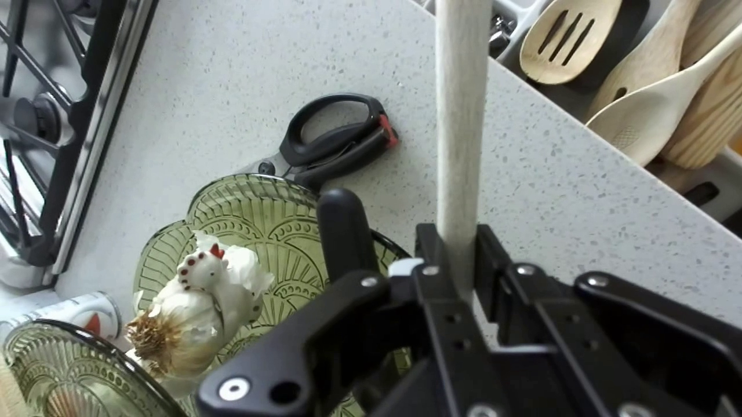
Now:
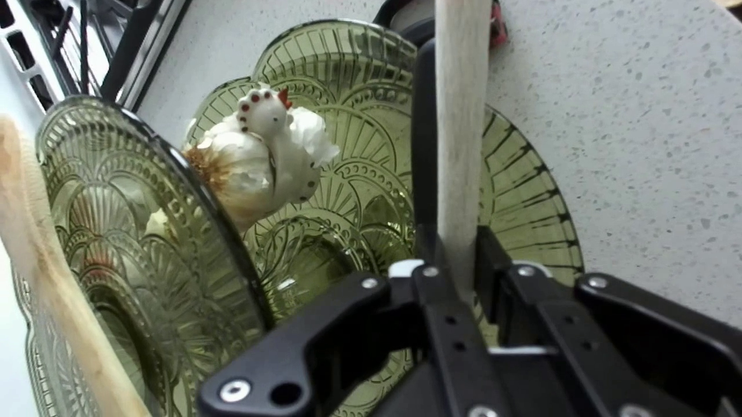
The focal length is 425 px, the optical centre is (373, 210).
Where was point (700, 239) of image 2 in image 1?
hidden
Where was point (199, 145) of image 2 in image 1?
[150, 313]
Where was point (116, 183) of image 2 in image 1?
[86, 384]
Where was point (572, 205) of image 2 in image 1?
hidden
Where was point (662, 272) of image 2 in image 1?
hidden
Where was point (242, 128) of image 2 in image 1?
[185, 288]
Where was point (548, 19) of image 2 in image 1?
[427, 121]
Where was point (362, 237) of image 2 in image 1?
hidden
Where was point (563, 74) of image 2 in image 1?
hidden
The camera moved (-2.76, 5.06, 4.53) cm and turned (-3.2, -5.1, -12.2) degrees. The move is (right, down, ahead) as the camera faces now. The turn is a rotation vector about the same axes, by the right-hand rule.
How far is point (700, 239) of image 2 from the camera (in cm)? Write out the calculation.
In image 1: hidden, so can't triangulate
Estimated depth ≈ 24.6 cm
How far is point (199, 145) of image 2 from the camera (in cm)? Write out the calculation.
In image 1: (150, 313)
Lens distortion: small
With the camera's turn undone = (150, 313) rotated by (3.2, 5.1, 12.2) degrees = (184, 242)
Parallax in y = 242 − 145 = 97 px
Pixels from centre = 242 − 210 = 32 px
Depth = (focal length × move down − pixels from centre × move ahead) ÷ parallax = (425 × 5.06 − 32 × 4.53) ÷ 97 = (2150.5 − 144.96) ÷ 97 = 2005.54 ÷ 97 = 20.7 cm
